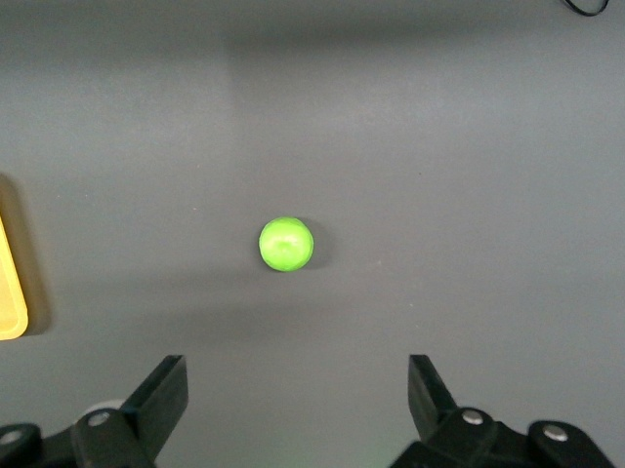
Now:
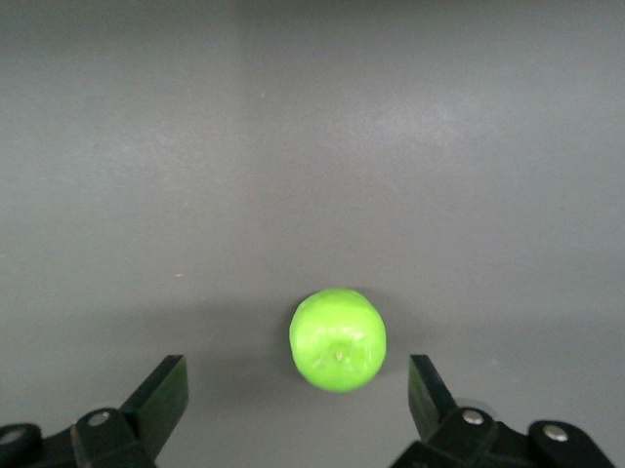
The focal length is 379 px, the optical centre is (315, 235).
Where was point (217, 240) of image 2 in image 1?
[217, 188]
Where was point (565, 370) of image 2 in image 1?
[420, 267]
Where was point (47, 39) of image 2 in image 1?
[110, 61]
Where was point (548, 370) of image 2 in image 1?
[410, 267]
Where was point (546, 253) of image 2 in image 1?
[410, 199]
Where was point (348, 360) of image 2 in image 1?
[288, 252]
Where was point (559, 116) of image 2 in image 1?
[420, 118]
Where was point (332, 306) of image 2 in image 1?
[281, 225]
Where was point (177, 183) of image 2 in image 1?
[192, 153]
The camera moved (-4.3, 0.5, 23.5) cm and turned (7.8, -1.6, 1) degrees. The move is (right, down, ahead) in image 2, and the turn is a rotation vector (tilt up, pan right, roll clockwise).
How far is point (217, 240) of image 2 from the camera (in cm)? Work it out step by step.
In image 1: (217, 188)
Lens distortion: small
With the camera's turn undone = (217, 188) rotated by (-7.8, 1.6, -1) degrees = (229, 242)
Disparity in x = 229 - 217 = 12 px
Pixels from centre = 229 - 315 = -86 px
Depth = (focal length * move right - pixels from centre * move ahead) / disparity = (379 * (-4.3) - (-86) * 23.5) / 12 = (-1629.7 - (-2021)) / 12 = 391.3 / 12 = 32.6 cm
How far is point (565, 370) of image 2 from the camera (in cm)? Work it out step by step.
In image 1: (420, 267)
Lens distortion: small
With the camera's turn undone = (420, 267) rotated by (-7.8, 1.6, -1) degrees = (435, 318)
Disparity in x = 435 - 565 = -130 px
Pixels from centre = 435 - 315 = 120 px
Depth = (focal length * move right - pixels from centre * move ahead) / disparity = (379 * (-4.3) - 120 * 23.5) / (-130) = (-1629.7 - 2820) / (-130) = -4449.7 / (-130) = 34.2 cm
